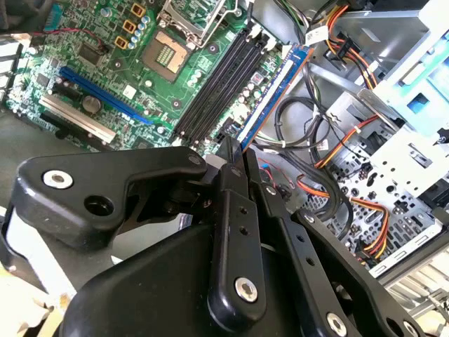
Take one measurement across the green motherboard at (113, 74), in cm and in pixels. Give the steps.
Actual span: about 20.6 cm
Endpoints: (18, 65), (204, 83)
Span in the image = sqrt((204 - 18)^2 + (83 - 65)^2) = 187 px
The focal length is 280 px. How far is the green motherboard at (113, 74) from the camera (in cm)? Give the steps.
Distance = focal length * actual span / span in the image = 280 * 20.6 / 187 = 30.8 cm
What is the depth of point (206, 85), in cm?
31.3
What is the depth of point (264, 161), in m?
0.37
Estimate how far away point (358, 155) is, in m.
0.37
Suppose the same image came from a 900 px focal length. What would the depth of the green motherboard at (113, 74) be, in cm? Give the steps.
Distance = focal length * actual span / span in the image = 900 * 20.6 / 187 = 99.1 cm
